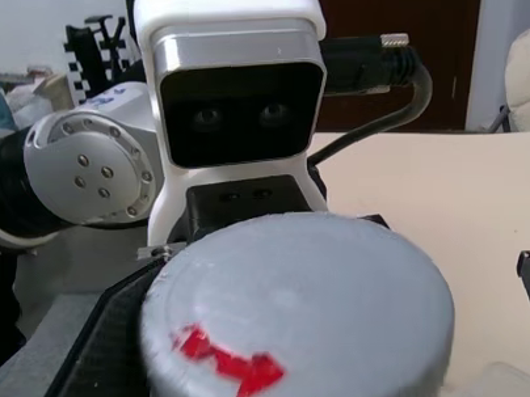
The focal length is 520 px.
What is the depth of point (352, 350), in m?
0.07
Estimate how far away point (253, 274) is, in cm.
8.0
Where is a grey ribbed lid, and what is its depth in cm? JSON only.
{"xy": [324, 292], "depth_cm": 7.7}
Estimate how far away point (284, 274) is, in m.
0.08
